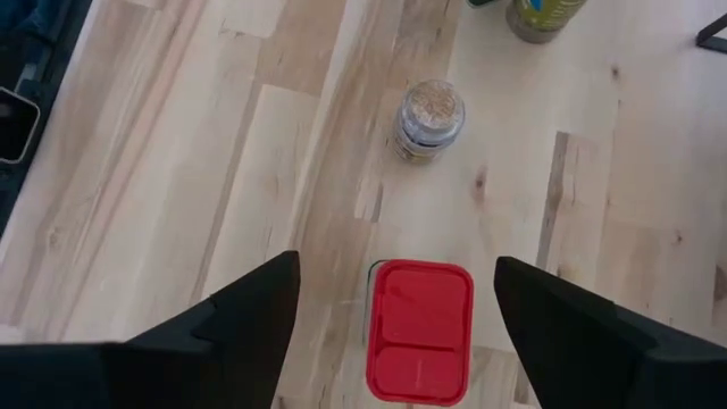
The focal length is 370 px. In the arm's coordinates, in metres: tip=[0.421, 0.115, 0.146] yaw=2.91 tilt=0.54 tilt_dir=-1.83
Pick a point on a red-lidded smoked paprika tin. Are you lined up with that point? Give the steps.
Red-lidded smoked paprika tin: pixel (420, 325)
Where the gripper would land: (383, 271)
Offset right in the picture ≈ 0.017 m
Offset up in the picture ≈ -0.025 m
Picture right, in the arm's axes = (cos(yaw), sin(yaw)) = (cos(2.91), sin(2.91)) = (-0.973, 0.230)
Picture up, in the arm's axes = (-sin(yaw), cos(yaw)) = (-0.230, -0.973)
Move = offset right × picture right + offset up × picture up = 0.017 × (-0.973, 0.230) + (-0.025) × (-0.230, -0.973) = (-0.011, 0.028) m
Target = tip + move = (0.421, 0.115) + (-0.011, 0.028) = (0.410, 0.143) m
Length of the move = √((-0.011)² + 0.028²) = 0.030 m
Lined up (within 0.02 m)? 0.030 ≥ 0.02, so no
